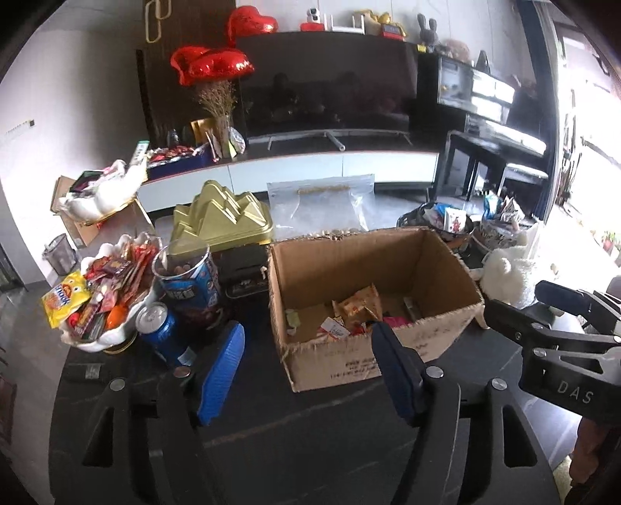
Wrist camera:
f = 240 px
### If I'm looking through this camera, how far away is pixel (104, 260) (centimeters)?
37.1 centimeters

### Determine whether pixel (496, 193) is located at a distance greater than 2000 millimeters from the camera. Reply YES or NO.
NO

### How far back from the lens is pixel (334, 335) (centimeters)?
34.4 centimeters

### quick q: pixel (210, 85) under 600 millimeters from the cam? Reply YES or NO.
NO

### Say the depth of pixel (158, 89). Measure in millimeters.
1051 millimeters

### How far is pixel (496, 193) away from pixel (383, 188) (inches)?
34.9 inches

